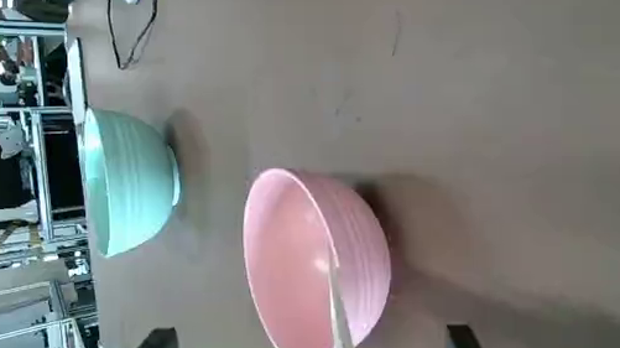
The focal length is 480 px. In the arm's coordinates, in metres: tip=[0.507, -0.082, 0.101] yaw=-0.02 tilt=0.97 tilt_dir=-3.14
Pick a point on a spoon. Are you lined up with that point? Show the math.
Spoon: pixel (340, 336)
Going straight down, the gripper lands at: (519, 265)
Gap right in the picture ~ -0.022 m
Gap up in the picture ~ -0.018 m
Picture right, in the arm's axes = (cos(yaw), sin(yaw)) = (cos(-0.02), sin(-0.02)) = (1.000, -0.020)
Picture up, in the arm's axes = (-sin(yaw), cos(yaw)) = (0.020, 1.000)
Move = gap right * picture right + gap up * picture up = -0.022 * (1.000, -0.020) + (-0.018) * (0.020, 1.000) = (-0.022, -0.018) m
New position = tip + move = (0.507, -0.082) + (-0.022, -0.018) = (0.485, -0.100) m
Length of the move = sqrt((-0.022)**2 + (-0.018)**2) = 0.028 m
Lined up (within 0.02 m)? 0.028 >= 0.02, so no
